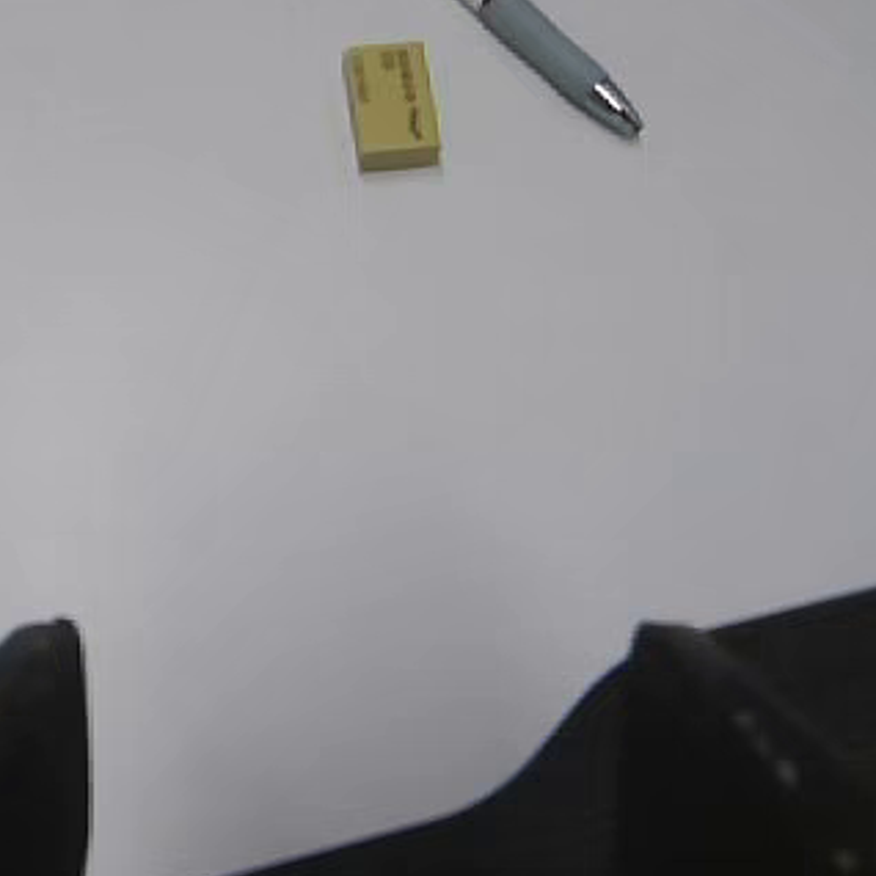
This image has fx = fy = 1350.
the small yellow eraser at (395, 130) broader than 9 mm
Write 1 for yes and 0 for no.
1
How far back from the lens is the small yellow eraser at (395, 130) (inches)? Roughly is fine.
approx. 14 in
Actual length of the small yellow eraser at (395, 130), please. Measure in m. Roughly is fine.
approx. 0.03 m
